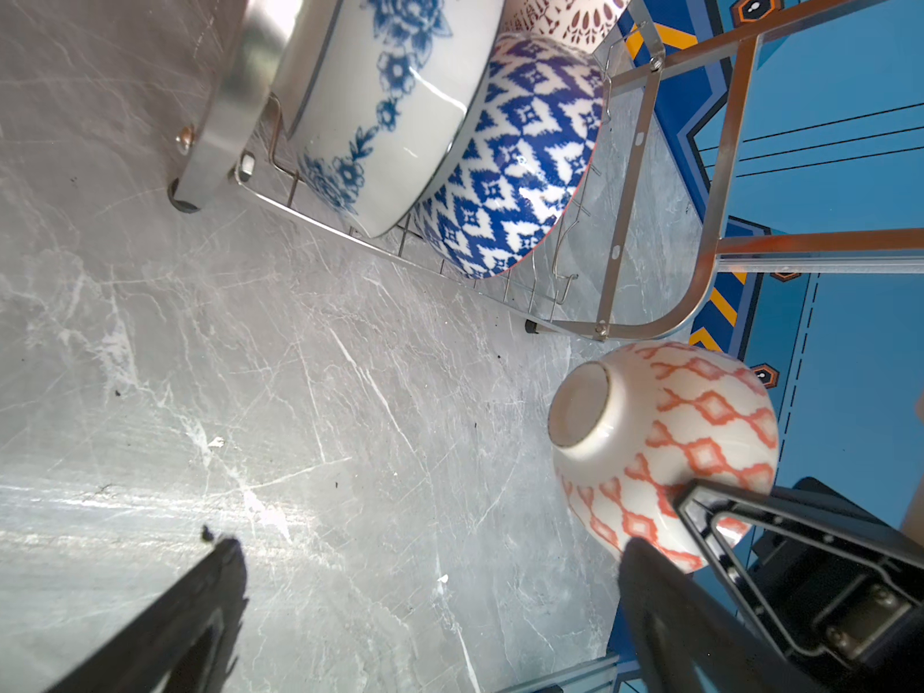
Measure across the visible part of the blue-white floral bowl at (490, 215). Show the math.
True size ~ 4.8 cm
Opposite edges: (472, 137), (576, 189)
Size in the image = sqrt((576 - 472)**2 + (189 - 137)**2) = 116 px
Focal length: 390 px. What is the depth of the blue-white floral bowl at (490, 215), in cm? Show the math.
Depth = focal length * true size / size in the image = 390 * 4.8 / 116 = 16.1 cm
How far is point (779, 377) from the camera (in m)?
0.668
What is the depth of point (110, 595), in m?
0.202
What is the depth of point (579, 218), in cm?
43.8
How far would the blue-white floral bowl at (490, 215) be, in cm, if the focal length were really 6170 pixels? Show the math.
Depth = focal length * true size / size in the image = 6170 * 4.8 / 116 = 255.3 cm
